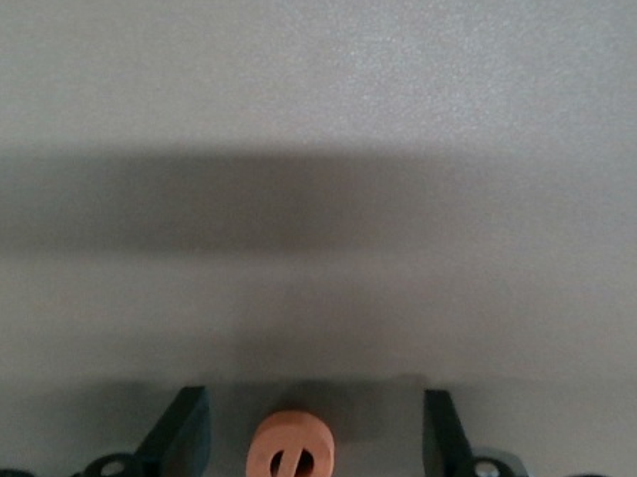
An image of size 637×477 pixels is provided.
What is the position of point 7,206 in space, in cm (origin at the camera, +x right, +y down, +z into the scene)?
(-8.8, -0.9, 16.1)

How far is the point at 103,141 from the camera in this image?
0.513 ft

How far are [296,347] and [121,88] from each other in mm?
88

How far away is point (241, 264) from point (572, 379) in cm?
10.4

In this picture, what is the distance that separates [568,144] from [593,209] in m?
0.020

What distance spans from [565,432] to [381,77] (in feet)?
0.392

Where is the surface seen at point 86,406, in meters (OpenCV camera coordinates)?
(-0.069, 0.050, 0.171)

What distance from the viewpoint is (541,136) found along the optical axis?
5.87 inches

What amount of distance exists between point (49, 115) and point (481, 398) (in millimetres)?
149

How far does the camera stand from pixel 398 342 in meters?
0.162

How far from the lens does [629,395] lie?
0.529ft

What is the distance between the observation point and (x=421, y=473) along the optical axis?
0.555 feet

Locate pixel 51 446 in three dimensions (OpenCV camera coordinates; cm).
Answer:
(-8.0, 6.3, 17.4)

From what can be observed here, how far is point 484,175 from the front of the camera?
0.152m

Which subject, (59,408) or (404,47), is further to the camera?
(59,408)

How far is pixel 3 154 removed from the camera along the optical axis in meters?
0.158

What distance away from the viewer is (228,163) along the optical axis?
0.510 feet

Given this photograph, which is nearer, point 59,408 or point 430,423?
point 430,423

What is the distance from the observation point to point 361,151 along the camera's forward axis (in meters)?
0.153

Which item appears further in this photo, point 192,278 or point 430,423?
point 192,278

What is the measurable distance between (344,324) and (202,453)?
53 millimetres
